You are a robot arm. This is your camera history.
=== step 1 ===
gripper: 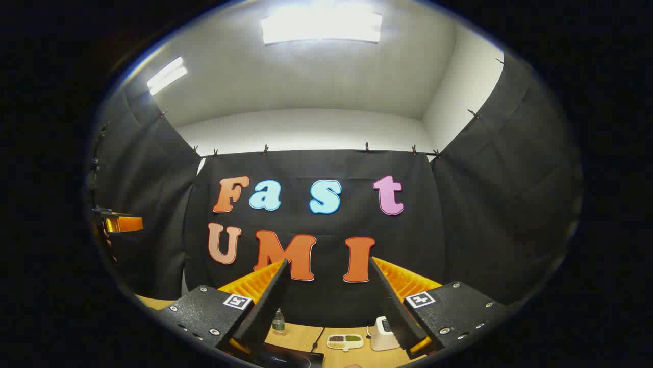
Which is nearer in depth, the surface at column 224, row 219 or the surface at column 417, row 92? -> The surface at column 224, row 219
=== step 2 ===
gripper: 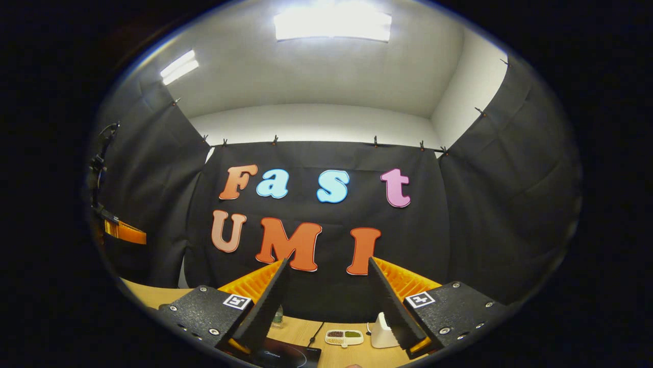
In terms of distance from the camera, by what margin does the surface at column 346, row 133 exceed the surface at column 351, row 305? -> 1.40 metres
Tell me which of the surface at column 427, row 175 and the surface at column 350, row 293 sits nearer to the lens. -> The surface at column 350, row 293
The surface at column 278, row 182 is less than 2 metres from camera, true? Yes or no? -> Yes
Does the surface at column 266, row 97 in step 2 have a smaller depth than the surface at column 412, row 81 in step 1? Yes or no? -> No
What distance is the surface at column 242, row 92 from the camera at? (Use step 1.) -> 1.85 metres
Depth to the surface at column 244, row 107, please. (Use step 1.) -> 2.18 metres
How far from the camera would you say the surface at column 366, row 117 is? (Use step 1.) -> 2.23 metres
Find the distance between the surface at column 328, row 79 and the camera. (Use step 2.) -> 1.83 metres
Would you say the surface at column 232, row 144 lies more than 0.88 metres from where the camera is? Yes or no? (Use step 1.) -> Yes
